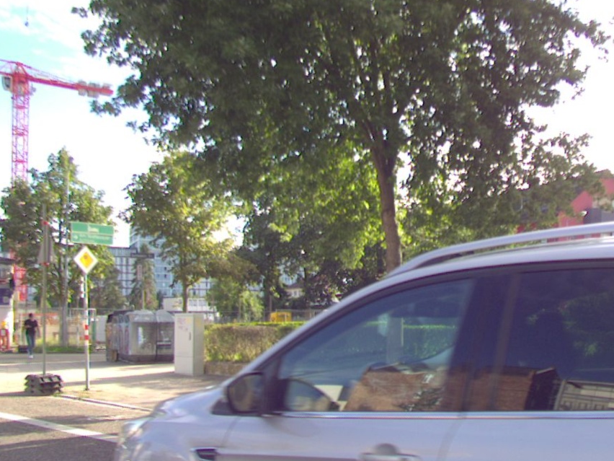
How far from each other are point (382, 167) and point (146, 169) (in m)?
15.9

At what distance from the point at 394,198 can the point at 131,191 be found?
17.5m

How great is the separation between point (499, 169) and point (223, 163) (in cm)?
479

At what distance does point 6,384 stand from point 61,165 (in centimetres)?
2238

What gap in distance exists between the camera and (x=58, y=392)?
45.8 feet

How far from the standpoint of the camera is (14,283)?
3573 cm

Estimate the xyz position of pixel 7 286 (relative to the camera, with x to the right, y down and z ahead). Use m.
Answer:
(-13.99, 2.67, 35.45)

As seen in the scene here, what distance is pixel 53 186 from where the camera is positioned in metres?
36.8

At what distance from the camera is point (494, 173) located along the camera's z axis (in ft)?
41.1

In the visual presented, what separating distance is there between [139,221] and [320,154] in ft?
56.0

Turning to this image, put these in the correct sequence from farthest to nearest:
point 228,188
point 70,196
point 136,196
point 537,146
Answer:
point 70,196 > point 136,196 > point 228,188 > point 537,146

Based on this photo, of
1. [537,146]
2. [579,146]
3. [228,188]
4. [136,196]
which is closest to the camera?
[579,146]

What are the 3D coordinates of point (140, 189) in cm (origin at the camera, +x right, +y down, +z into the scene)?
(-609, -142, 2777)

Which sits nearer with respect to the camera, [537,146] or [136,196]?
[537,146]

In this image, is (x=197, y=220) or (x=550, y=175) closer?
(x=550, y=175)

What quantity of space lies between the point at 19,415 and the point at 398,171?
7496mm

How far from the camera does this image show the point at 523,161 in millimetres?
12882

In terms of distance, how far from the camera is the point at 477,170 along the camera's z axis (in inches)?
437

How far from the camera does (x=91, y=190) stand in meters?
38.0

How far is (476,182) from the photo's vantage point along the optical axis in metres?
12.6

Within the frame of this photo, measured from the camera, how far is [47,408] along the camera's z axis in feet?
37.8

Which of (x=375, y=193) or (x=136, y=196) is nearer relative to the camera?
(x=375, y=193)

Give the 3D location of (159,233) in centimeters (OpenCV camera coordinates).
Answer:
(-534, 14, 2733)
